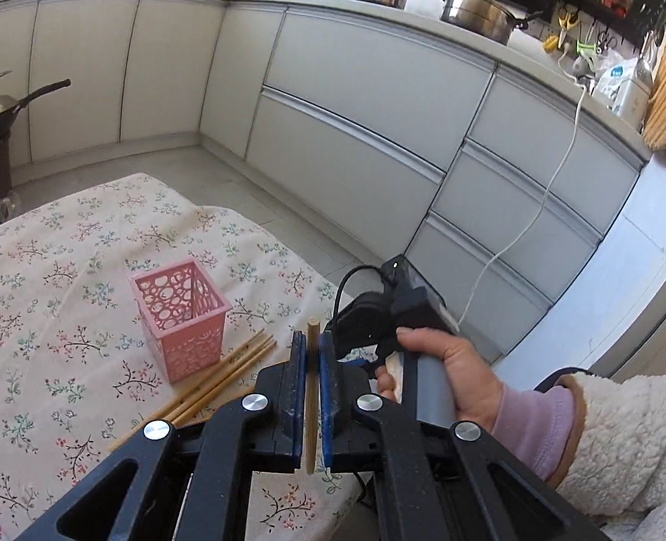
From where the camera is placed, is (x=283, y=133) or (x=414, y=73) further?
(x=283, y=133)

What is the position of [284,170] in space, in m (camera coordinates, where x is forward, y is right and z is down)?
(1.066, -0.170, -0.354)

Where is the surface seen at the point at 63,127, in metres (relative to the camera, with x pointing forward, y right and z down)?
(0.746, -0.990, -0.531)

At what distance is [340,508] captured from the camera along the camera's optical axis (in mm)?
247

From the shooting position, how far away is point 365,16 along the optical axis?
67.1cm

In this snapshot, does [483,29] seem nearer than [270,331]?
No

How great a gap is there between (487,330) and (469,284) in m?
0.15

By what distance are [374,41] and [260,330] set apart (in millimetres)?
801

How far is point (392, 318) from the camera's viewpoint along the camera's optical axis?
9.42 inches

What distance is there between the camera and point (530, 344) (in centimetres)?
68.7

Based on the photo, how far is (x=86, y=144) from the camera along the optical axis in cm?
88.2

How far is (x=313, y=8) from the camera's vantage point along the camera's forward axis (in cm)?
74.1

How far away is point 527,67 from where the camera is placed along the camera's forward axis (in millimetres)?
491

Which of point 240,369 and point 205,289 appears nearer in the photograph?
point 205,289

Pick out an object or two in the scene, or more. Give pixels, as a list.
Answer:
- pink basket [182,321]
- bench [34,257]

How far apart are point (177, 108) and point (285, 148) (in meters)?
0.60

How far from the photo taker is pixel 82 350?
0.866 ft

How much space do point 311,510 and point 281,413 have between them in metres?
0.25
